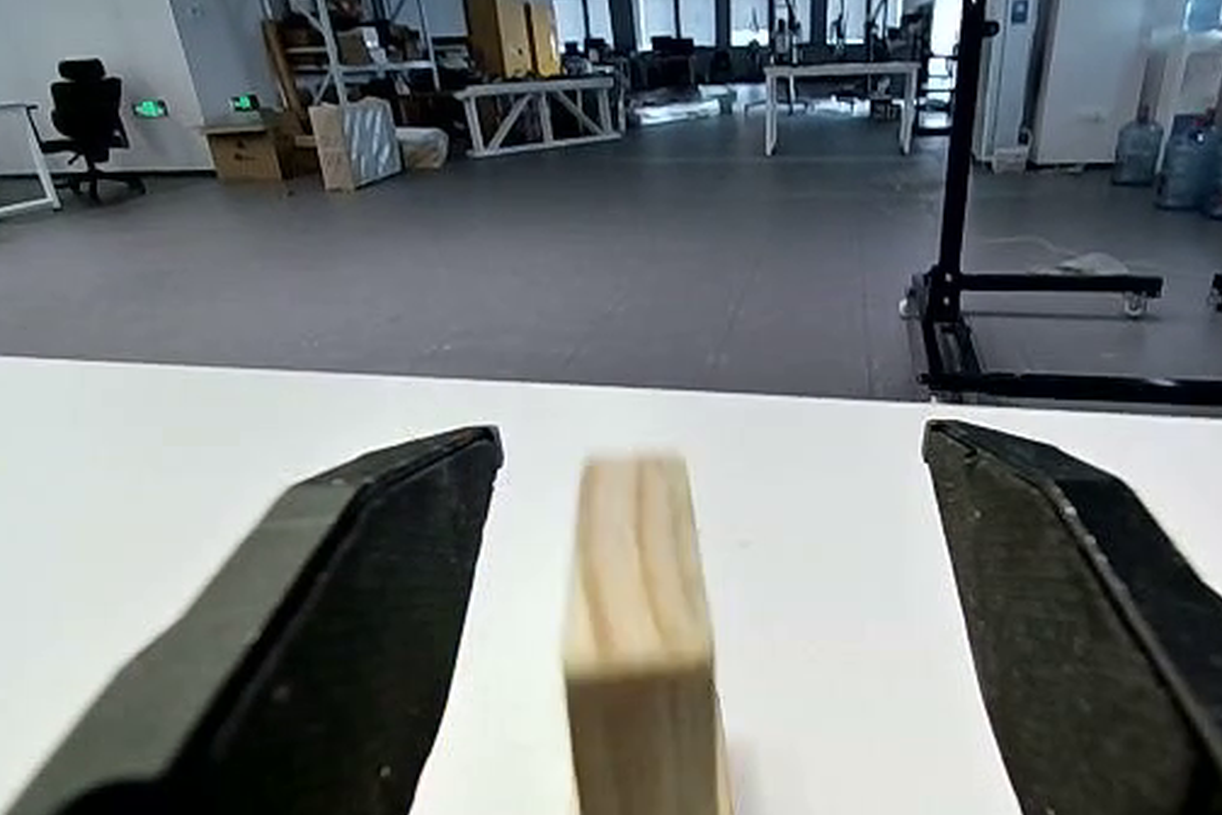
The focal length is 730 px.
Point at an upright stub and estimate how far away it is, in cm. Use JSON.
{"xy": [646, 687], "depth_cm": 8.4}
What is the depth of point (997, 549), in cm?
8.1
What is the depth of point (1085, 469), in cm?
7.4
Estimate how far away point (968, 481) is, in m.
0.088
